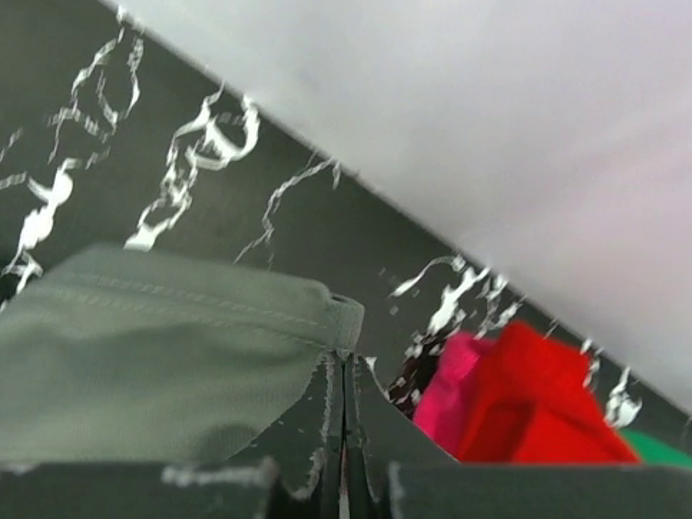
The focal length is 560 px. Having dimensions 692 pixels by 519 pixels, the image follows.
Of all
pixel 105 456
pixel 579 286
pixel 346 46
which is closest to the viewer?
pixel 105 456

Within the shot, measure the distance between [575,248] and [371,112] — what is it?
4.04 inches

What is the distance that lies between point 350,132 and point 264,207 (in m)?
0.047

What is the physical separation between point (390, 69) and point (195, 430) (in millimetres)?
139

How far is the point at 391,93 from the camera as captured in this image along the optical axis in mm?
206

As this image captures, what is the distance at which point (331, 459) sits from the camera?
0.261 feet

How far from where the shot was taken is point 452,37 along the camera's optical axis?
0.577ft

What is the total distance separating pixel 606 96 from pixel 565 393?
112 millimetres

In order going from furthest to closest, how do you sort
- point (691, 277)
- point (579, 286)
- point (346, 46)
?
point (579, 286), point (691, 277), point (346, 46)

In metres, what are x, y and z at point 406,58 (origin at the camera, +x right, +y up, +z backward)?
(0.020, 0.067, -0.190)

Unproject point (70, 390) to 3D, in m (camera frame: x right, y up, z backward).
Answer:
(-0.091, -0.043, -0.182)

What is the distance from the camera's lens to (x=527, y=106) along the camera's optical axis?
7.28 inches

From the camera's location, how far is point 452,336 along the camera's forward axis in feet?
0.832

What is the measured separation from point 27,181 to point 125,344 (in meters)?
0.069

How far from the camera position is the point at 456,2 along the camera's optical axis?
0.164 meters

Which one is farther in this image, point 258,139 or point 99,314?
point 258,139

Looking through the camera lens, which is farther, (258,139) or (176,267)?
(258,139)

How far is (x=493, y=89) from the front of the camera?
18.5cm

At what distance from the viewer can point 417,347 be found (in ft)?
0.840

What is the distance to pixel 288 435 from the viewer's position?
0.090 m

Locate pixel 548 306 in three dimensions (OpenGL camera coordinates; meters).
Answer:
(0.105, -0.024, -0.289)

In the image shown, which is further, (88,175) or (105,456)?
(88,175)
